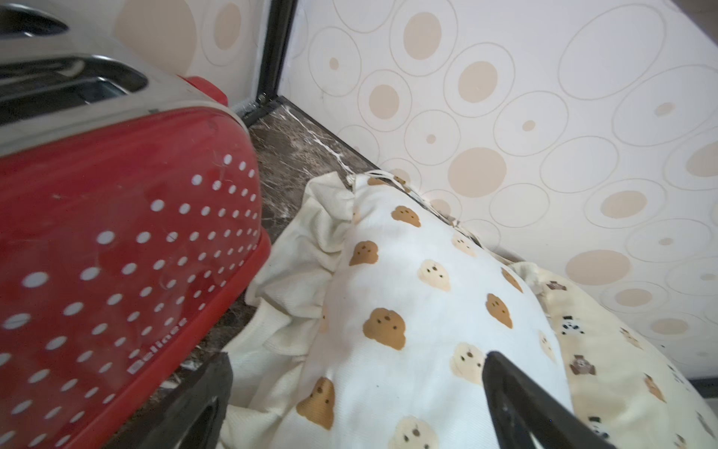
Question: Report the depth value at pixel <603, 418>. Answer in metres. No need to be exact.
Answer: 0.32

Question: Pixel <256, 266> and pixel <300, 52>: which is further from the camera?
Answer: pixel <300, 52>

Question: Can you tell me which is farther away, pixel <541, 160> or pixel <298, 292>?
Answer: pixel <541, 160>

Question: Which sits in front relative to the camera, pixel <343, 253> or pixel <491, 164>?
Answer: pixel <343, 253>

